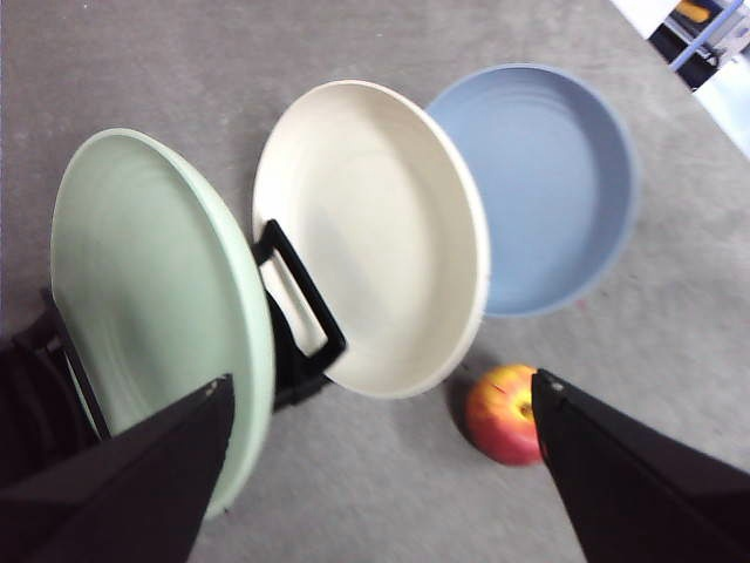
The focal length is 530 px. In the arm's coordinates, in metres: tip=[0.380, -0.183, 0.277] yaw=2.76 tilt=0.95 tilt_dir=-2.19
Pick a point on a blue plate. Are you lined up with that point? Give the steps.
Blue plate: at (547, 151)
Where the gripper would land if it went straight down: (256, 530)
Error right in the picture ≈ 0.186 m
Error up in the picture ≈ 0.271 m
Picture right, in the arm's axes = (cos(yaw), sin(yaw)) = (cos(2.76), sin(2.76)) = (-0.928, 0.372)
Picture up, in the arm's axes = (-sin(yaw), cos(yaw)) = (-0.372, -0.928)
Move = error right · picture right + error up · picture up = 0.186 · (-0.928, 0.372) + 0.271 · (-0.372, -0.928) = (-0.273, -0.182) m
Target = tip + move = (0.380, -0.183) + (-0.273, -0.182) = (0.107, -0.365) m
Distance to move = √((-0.273)² + (-0.182)²) = 0.328 m
Lined up (within 0.02 m)? 0.328 ≥ 0.02, so no
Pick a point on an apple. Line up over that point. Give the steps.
Apple: at (500, 427)
Where the gripper would land if it went straight down: (256, 530)
Error right in the picture ≈ 0.161 m
Error up in the picture ≈ 0.067 m
Picture right, in the arm's axes = (cos(yaw), sin(yaw)) = (cos(2.76), sin(2.76)) = (-0.928, 0.372)
Picture up, in the arm's axes = (-sin(yaw), cos(yaw)) = (-0.372, -0.928)
Move = error right · picture right + error up · picture up = 0.161 · (-0.928, 0.372) + 0.067 · (-0.372, -0.928) = (-0.174, -0.002) m
Target = tip + move = (0.380, -0.183) + (-0.174, -0.002) = (0.206, -0.185) m
Distance to move = √((-0.174)² + (-0.002)²) = 0.174 m
Lined up before moving (within 0.02 m)? 0.174 ≥ 0.02, so no
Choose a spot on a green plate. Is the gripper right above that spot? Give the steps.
Green plate: at (159, 296)
Where the gripper would land if it went straight down: (256, 530)
Error right in the picture ≈ -0.076 m
Error up in the picture ≈ 0.095 m
Picture right, in the arm's axes = (cos(yaw), sin(yaw)) = (cos(2.76), sin(2.76)) = (-0.928, 0.372)
Picture up, in the arm's axes = (-sin(yaw), cos(yaw)) = (-0.372, -0.928)
Move = error right · picture right + error up · picture up = -0.076 · (-0.928, 0.372) + 0.095 · (-0.372, -0.928) = (0.035, -0.116) m
Target = tip + move = (0.380, -0.183) + (0.035, -0.116) = (0.415, -0.299) m
Distance to move = √(0.035² + (-0.116)²) = 0.121 m
Lined up (within 0.02 m)? 0.121 ≥ 0.02, so no
